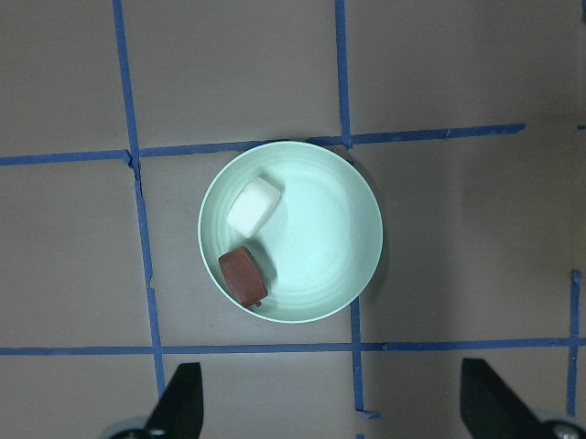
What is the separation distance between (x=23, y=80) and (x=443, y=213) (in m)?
0.494

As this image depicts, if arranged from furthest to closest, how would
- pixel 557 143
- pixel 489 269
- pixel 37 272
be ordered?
pixel 37 272 → pixel 489 269 → pixel 557 143

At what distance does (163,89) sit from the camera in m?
0.468

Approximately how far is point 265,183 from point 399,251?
0.554 feet

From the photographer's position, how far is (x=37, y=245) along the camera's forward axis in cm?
52.4

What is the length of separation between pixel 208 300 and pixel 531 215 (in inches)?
14.95

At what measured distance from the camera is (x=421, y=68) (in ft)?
1.436

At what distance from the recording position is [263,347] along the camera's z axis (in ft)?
1.724

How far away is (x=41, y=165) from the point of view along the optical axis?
50.0 centimetres

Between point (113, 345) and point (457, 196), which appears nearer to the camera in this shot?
point (457, 196)

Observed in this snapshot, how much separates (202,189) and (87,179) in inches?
5.45

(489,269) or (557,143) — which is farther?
(489,269)

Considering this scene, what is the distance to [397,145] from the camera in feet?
1.501

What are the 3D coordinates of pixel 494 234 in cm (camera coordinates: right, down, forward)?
(21.3, 1.5, 46.8)

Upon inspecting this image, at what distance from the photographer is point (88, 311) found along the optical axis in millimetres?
538

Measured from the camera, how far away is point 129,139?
483 mm

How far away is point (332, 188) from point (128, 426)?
418mm

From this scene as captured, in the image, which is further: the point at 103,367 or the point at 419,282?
the point at 103,367

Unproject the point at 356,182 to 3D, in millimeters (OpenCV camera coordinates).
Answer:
(60, -41, 457)

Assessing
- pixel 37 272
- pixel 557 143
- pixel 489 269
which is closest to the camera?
pixel 557 143

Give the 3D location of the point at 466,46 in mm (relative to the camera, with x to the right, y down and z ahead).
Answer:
(167, -176, 428)

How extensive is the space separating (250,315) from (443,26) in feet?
1.255

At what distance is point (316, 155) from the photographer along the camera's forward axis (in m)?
0.459
